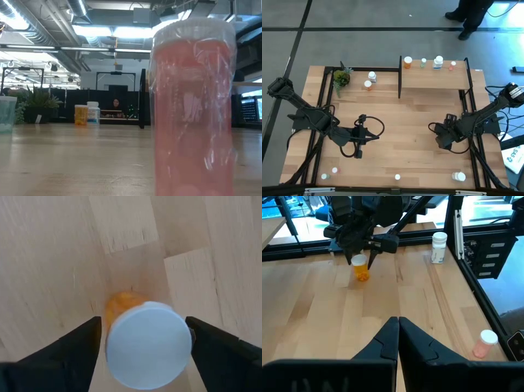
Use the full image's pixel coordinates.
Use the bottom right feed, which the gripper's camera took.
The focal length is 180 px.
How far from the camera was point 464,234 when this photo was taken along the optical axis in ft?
2.148

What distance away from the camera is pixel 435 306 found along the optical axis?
1.441ft

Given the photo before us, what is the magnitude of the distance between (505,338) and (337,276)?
0.460 metres

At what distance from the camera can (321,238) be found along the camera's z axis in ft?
2.204

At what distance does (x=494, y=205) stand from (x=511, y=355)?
3.232 metres

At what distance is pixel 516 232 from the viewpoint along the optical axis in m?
0.655

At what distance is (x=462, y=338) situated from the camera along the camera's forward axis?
37.5 cm

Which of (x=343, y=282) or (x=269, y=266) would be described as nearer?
(x=343, y=282)

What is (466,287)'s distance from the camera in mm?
482

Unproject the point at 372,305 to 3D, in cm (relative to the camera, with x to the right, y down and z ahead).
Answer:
(-5.3, 2.9, 44.9)

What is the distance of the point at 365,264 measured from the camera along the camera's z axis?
48.7 cm

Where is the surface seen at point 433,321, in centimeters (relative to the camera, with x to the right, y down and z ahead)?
(9.1, 6.4, 40.6)

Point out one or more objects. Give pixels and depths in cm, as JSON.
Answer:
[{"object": "white cap", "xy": [360, 260], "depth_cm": 47.6}]

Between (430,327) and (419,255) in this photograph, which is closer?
(430,327)

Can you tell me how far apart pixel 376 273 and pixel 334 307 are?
166 millimetres

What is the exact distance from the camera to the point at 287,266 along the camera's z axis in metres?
0.593

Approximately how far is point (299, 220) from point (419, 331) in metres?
3.157

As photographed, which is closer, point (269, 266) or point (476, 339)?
point (476, 339)
